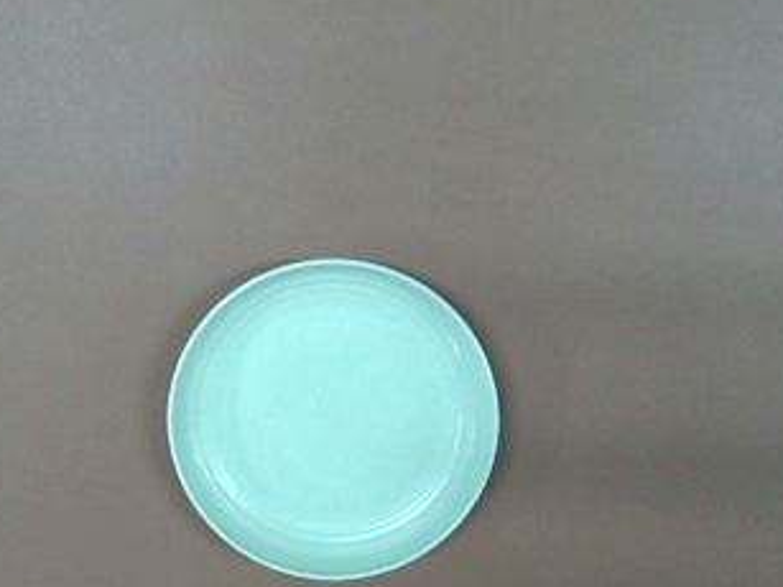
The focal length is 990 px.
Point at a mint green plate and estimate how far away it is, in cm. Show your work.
Position in the image: (330, 394)
Opposite edges: (218, 304), (447, 533)
Apparent size = sqrt((447 - 218)^2 + (533 - 304)^2) = 324 px
Physical size ≈ 19.8 cm
Depth = focal length * physical size / apparent size = 990 * 19.8 / 324 = 60.5 cm
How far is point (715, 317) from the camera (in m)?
0.597
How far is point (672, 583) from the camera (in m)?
0.641
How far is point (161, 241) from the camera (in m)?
0.598
